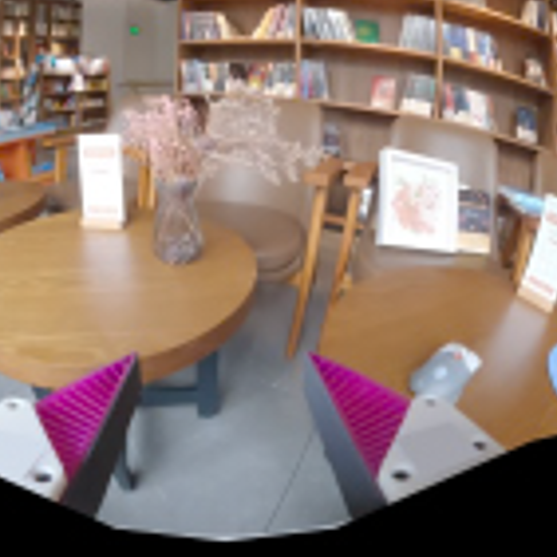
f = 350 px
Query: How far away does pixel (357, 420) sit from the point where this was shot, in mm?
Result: 107
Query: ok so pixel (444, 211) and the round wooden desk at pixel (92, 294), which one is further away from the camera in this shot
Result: pixel (444, 211)
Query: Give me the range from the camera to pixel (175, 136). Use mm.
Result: 469
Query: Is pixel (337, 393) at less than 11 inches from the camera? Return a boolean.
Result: True
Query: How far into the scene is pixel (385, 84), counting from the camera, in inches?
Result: 74.3
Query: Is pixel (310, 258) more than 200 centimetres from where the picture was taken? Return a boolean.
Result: False
